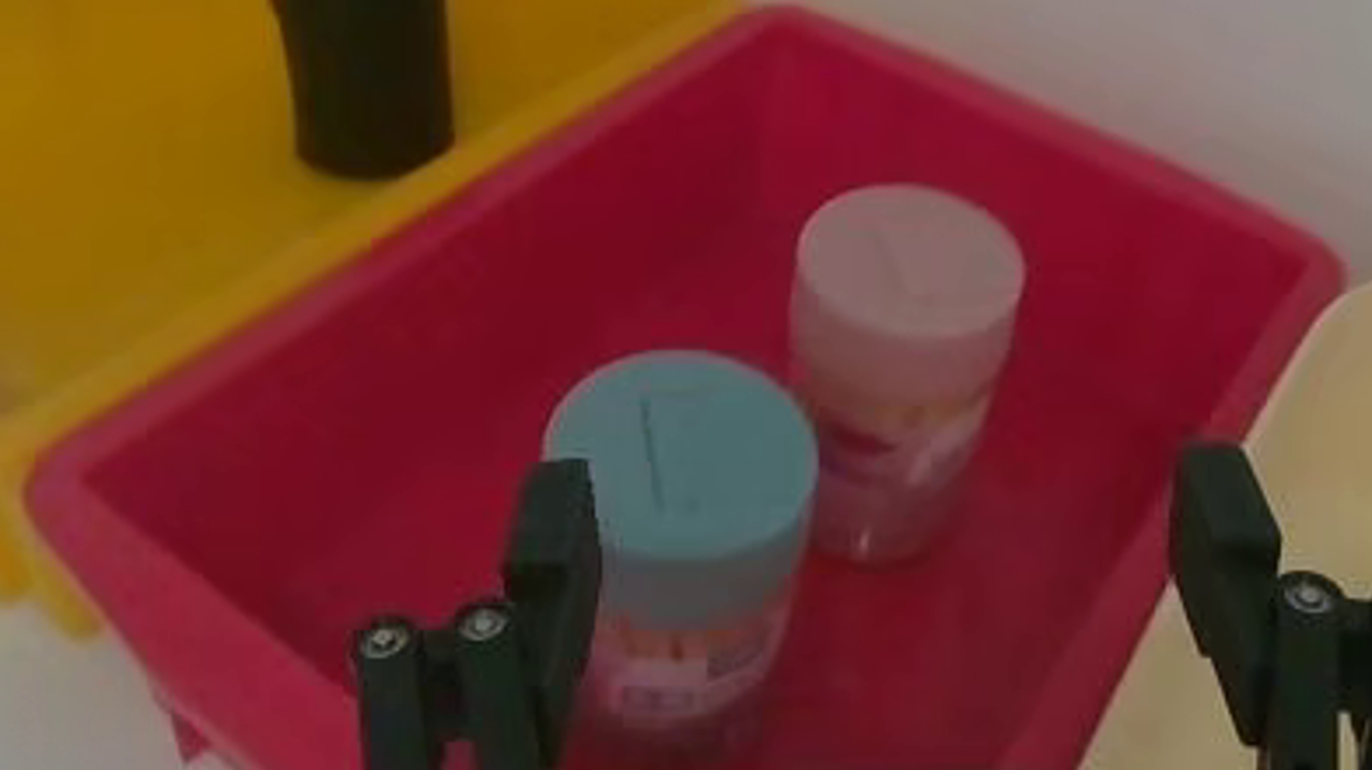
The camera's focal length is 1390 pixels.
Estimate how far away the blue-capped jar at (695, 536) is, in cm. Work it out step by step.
Physical size ≈ 6.9 cm
Endpoints: (664, 353), (725, 712)
Apparent size = √((725 - 664)² + (712 - 353)²) = 364 px
Distance = focal length · physical size / apparent size = 1390 · 6.9 / 364 = 26.3 cm
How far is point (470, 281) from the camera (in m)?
0.325
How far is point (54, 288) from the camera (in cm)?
37.3
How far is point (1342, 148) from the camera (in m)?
0.409
